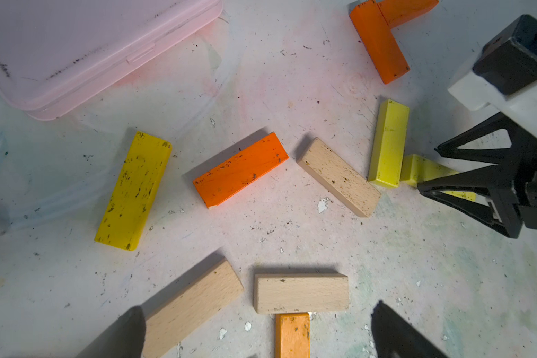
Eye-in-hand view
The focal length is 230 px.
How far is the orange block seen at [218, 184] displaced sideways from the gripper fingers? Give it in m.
0.036 to the left
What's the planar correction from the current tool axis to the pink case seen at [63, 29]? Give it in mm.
149 to the left, then 101 up
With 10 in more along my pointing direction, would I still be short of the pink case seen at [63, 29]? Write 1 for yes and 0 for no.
0
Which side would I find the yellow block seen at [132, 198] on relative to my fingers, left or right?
left
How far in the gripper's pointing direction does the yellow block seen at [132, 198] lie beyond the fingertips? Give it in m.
0.099
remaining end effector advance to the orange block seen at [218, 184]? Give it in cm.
11.8
